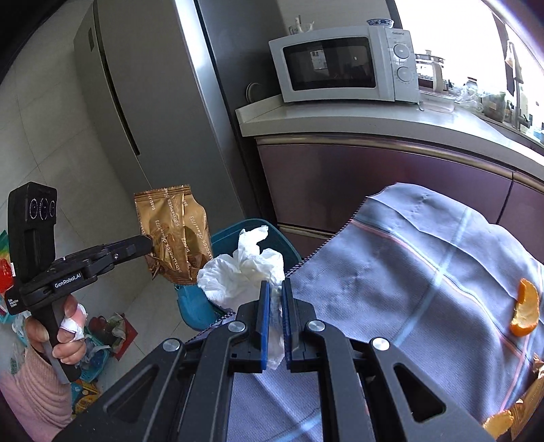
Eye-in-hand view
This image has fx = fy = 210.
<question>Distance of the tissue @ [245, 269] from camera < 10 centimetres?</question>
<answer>No.</answer>
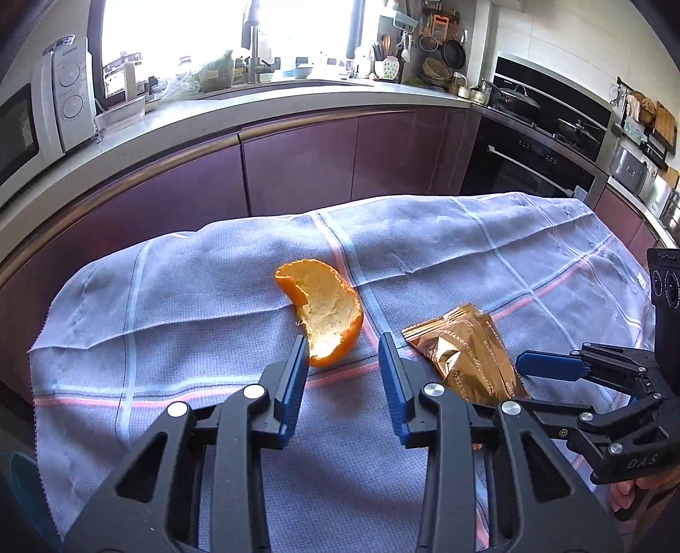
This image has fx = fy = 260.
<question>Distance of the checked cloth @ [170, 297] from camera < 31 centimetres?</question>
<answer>Yes.</answer>
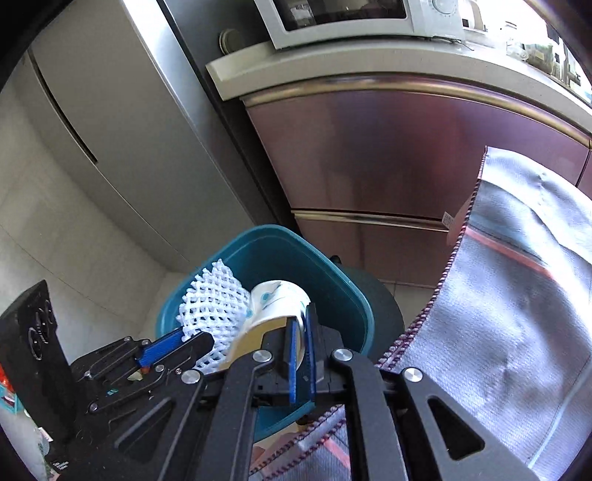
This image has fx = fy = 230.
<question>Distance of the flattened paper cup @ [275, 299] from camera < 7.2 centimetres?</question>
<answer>No.</answer>
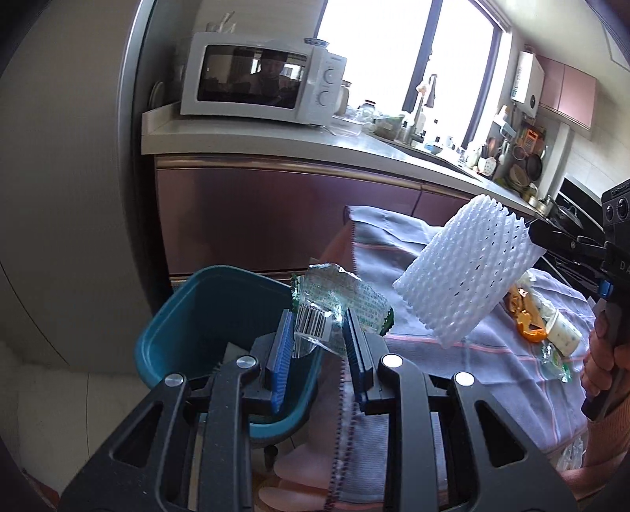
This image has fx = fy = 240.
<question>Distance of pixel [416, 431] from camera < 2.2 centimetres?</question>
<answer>No.</answer>
